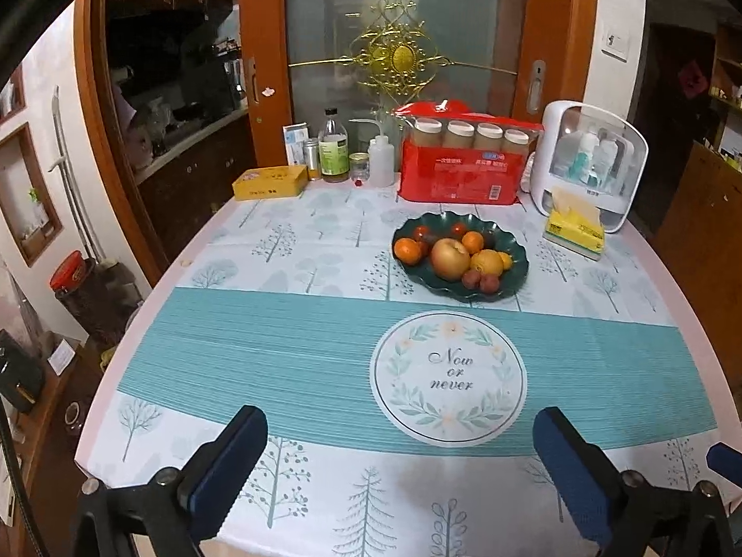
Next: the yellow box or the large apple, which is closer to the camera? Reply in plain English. Out of the yellow box and the large apple, closest to the camera is the large apple.
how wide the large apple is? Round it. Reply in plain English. The width of the large apple is 6 cm.
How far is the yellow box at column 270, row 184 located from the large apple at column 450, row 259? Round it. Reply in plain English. The segment joining the yellow box and the large apple has a length of 51 cm.
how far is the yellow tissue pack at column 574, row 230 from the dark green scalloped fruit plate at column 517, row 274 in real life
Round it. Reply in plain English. Between the dark green scalloped fruit plate and the yellow tissue pack, the distance is 21 cm.
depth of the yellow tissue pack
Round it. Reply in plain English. From the viewpoint of this photo, the yellow tissue pack is 56 cm away.
